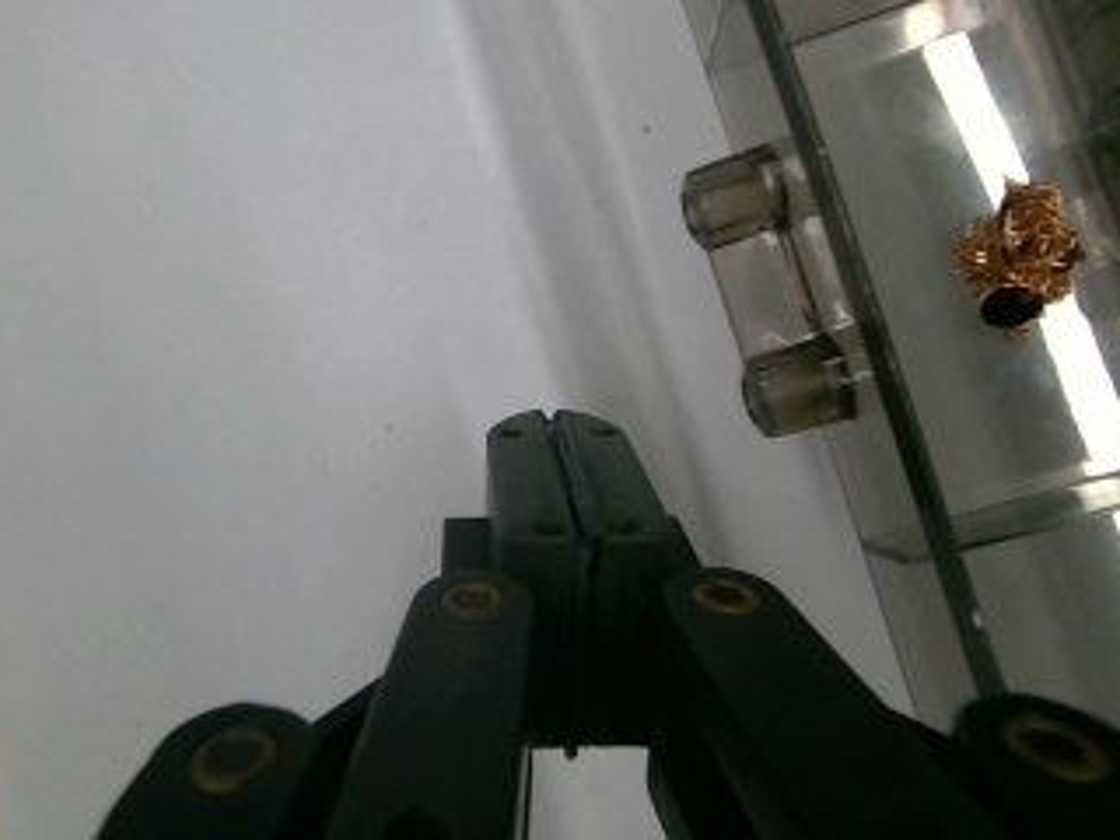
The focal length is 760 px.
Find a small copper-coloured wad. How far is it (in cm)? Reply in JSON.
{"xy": [1020, 253], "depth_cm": 9.7}
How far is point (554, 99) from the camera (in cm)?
14.6
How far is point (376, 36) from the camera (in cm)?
15.1
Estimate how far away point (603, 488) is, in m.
0.08
